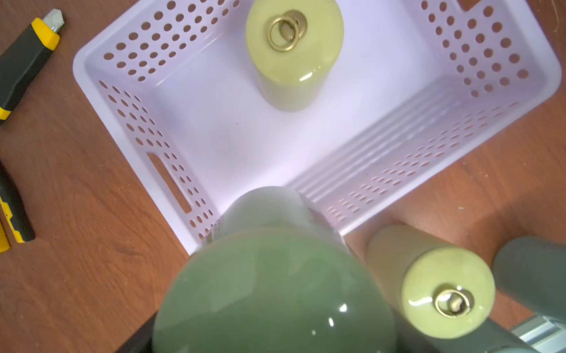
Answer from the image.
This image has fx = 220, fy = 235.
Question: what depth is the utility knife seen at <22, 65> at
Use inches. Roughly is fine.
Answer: 10 inches

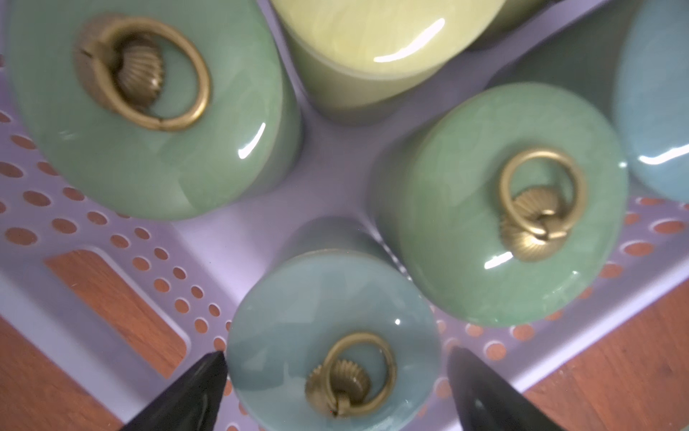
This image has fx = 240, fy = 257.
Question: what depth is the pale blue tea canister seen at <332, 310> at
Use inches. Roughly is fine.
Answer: 3 inches

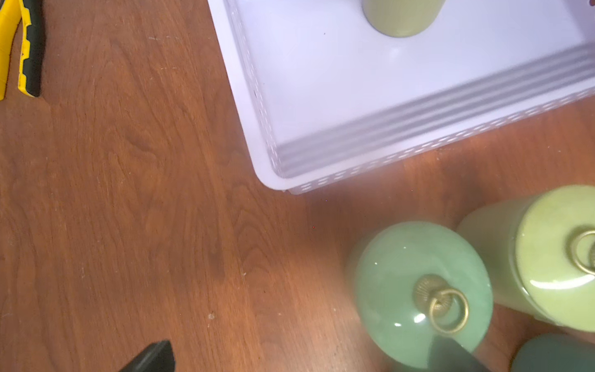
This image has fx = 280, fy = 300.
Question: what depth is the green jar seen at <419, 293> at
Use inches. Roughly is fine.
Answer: 6 inches

